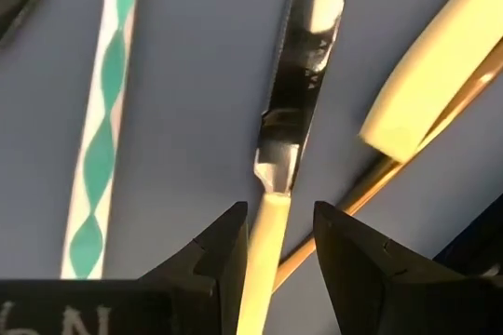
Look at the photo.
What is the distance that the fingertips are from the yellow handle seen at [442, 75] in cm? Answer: roughly 6.5 cm
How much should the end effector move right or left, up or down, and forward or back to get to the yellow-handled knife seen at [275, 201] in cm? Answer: 0.5 cm to the left, then 0.6 cm up, then 0.0 cm forward
